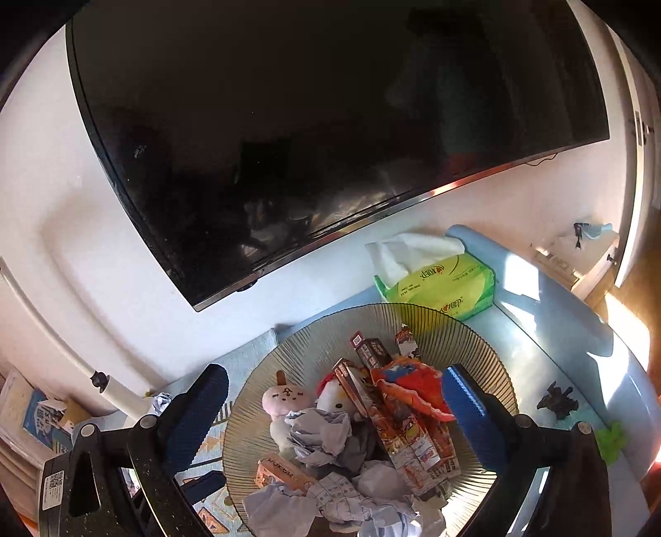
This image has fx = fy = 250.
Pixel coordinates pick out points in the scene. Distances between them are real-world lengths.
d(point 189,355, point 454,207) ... 48.4 cm
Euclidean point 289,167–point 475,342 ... 22.3 cm
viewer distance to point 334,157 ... 20.1 cm
